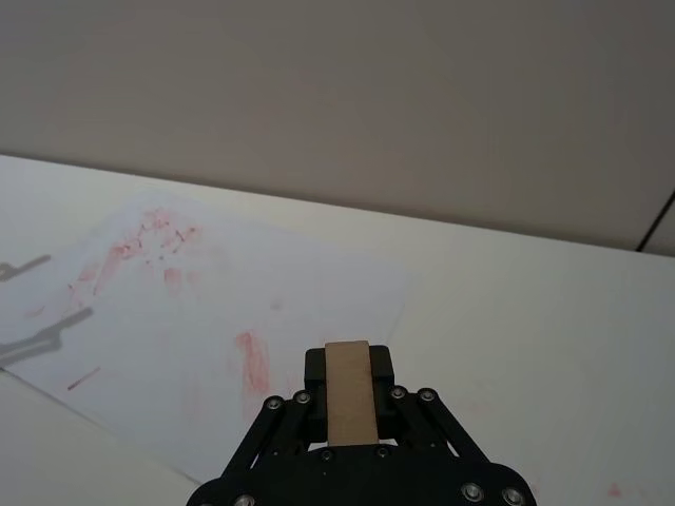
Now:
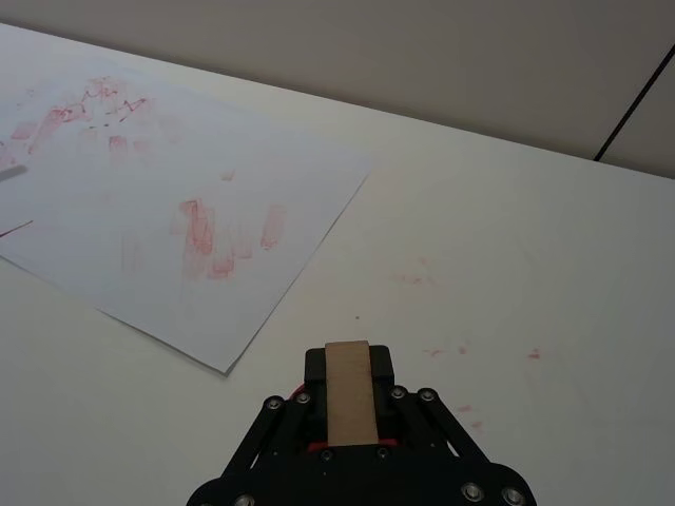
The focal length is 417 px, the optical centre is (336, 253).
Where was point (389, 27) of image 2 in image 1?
[419, 148]
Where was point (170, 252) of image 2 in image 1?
[229, 392]
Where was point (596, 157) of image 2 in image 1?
[638, 248]
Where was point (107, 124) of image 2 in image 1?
[161, 258]
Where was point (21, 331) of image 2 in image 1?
[93, 493]
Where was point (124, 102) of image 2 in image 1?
[176, 233]
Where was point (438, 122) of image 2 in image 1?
[473, 224]
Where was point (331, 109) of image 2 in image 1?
[368, 221]
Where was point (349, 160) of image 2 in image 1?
[392, 275]
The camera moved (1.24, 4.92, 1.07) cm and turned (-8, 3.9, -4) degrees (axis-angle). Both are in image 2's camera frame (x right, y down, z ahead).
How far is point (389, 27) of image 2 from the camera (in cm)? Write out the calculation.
Match in image 1: (419, 148)
Lens distortion: small
Without the rotation = (419, 148) rotated by (8, -3.9, 4) degrees = (402, 91)
Parallax in y = 91 - 27 = 64 px
Pixels from centre = 91 - 253 = -162 px
Depth = (focal length · move down - pixels from centre · move ahead) / parallax = (417 · 4.92 - (-162) · 1.07) / 64 = (2051.64 - (-173.34)) / 64 = 2224.98 / 64 = 34.8 cm
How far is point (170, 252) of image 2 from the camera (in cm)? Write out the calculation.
Match in image 1: (229, 392)
Lens distortion: small
Without the rotation = (229, 392) rotated by (8, -3.9, 4) degrees = (195, 323)
Parallax in y = 323 - 252 = 71 px
Pixels from centre = 323 - 253 = 70 px
Depth = (focal length · move down - pixels from centre · move ahead) / parallax = (417 · 4.92 - 70 · 1.07) / 71 = (2051.64 - 74.9) / 71 = 1976.74 / 71 = 27.8 cm
